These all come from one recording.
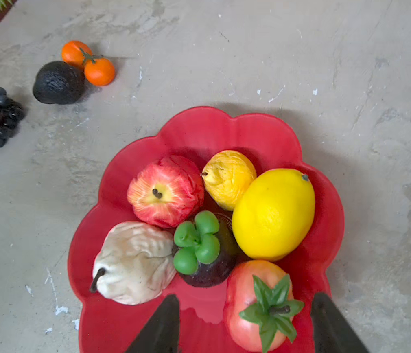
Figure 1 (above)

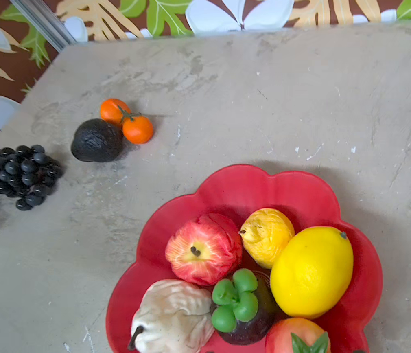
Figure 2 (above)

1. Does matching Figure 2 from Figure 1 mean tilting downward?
no
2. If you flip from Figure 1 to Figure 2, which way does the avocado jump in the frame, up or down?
down
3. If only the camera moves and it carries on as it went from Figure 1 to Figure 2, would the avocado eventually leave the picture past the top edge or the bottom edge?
the bottom edge
